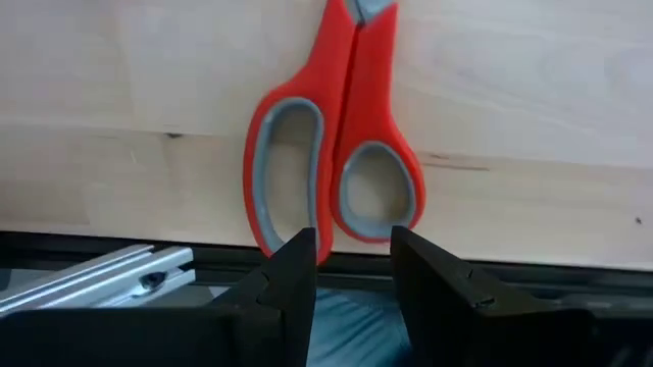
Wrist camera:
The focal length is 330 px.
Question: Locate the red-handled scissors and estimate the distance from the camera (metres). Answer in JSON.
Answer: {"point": [332, 153], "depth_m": 0.13}

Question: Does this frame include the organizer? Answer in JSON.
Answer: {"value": false}

